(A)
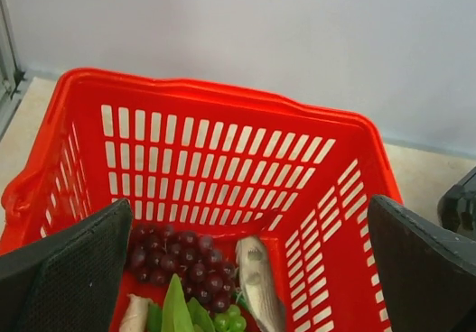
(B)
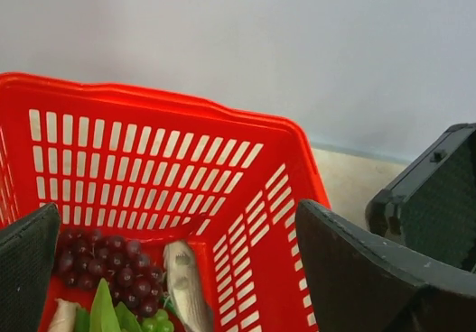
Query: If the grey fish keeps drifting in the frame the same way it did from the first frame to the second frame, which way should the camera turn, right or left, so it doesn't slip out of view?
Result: left
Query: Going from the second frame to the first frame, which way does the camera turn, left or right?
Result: left
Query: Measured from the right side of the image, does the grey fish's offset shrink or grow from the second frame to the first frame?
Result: shrink
